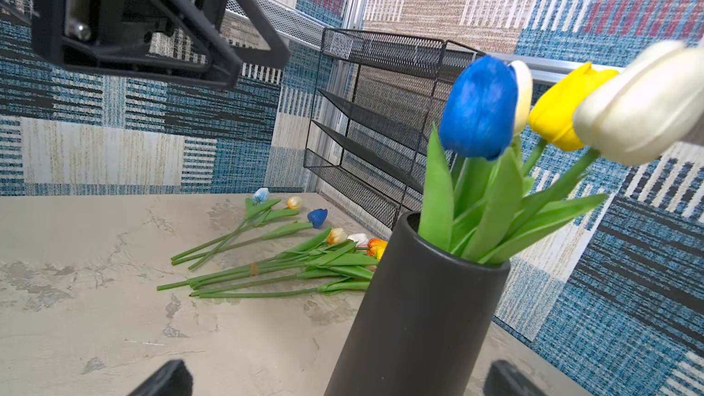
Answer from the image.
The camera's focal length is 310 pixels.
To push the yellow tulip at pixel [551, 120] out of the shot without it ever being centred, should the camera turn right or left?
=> left
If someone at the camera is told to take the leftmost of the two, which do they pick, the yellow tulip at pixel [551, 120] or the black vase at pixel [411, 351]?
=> the black vase
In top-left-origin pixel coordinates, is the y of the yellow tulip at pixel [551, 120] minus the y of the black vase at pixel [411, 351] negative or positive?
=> negative
